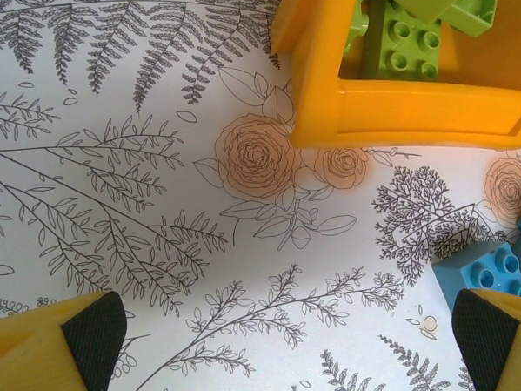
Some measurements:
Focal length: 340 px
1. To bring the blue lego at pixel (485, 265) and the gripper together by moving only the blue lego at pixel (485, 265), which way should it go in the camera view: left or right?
left
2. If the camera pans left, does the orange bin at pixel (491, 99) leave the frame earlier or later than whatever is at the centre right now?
earlier
